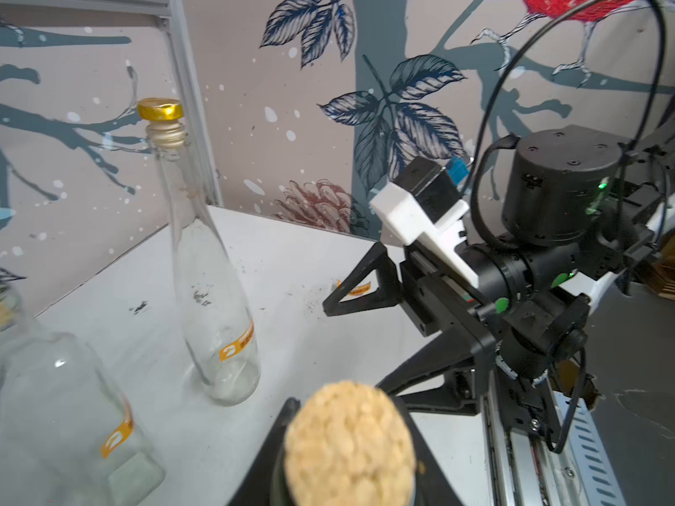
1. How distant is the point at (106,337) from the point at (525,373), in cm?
63 centimetres
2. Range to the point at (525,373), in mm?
403 millimetres
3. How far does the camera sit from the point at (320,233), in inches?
28 inches
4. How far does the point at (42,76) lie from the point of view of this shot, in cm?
45 centimetres
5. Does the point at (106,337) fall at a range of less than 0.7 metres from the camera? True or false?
True
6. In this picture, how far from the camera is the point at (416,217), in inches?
7 inches
